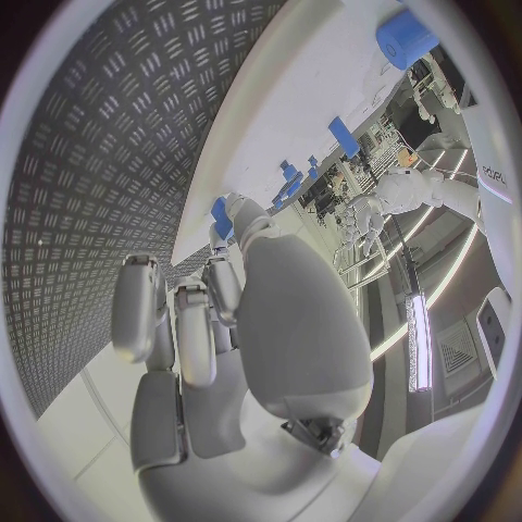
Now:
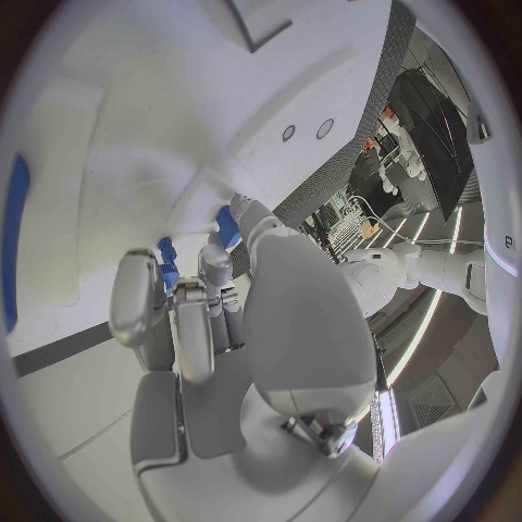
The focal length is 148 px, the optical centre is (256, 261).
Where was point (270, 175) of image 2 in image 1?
[351, 125]
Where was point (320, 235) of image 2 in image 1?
[362, 160]
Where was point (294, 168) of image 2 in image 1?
[359, 120]
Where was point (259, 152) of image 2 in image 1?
[352, 119]
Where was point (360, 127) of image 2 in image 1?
[392, 87]
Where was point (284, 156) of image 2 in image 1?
[358, 117]
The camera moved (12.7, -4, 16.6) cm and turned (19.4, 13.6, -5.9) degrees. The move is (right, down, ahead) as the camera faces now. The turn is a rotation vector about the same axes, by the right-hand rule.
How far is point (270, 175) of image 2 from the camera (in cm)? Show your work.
Match in image 1: (351, 125)
Lens distortion: too large to triangulate
Estimated depth ≈ 13.7 cm
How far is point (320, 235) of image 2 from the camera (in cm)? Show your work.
Match in image 1: (362, 160)
Lens distortion: too large to triangulate
Estimated depth ≈ 71.3 cm
